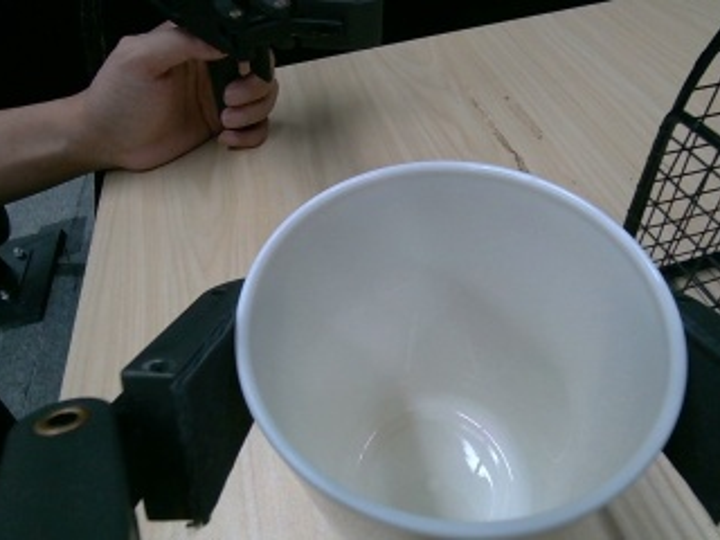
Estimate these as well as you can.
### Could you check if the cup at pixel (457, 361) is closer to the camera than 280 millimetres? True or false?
true

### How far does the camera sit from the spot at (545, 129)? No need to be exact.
about 321 millimetres

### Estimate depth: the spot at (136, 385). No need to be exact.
about 64 millimetres

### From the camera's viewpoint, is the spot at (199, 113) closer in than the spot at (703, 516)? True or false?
false

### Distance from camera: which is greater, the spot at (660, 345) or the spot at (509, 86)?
the spot at (509, 86)

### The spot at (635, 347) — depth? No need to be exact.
about 74 millimetres

